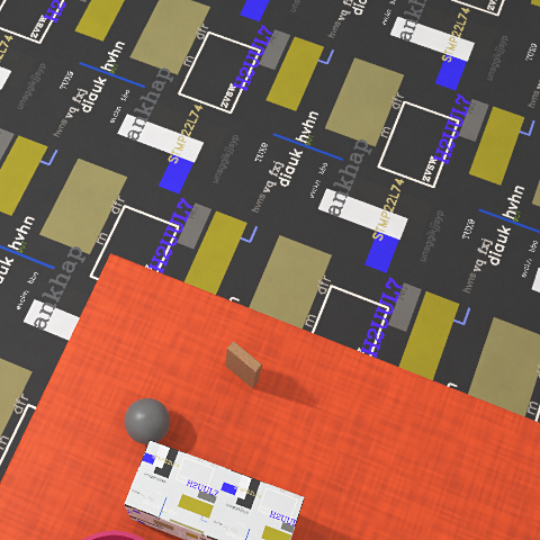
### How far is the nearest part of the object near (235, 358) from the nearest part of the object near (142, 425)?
2.9 inches

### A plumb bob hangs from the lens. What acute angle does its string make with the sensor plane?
69°

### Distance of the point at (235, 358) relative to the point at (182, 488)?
5.5 inches

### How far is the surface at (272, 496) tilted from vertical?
90°

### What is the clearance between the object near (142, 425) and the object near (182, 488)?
0.5 inches

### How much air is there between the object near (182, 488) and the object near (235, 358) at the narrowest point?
3.8 inches

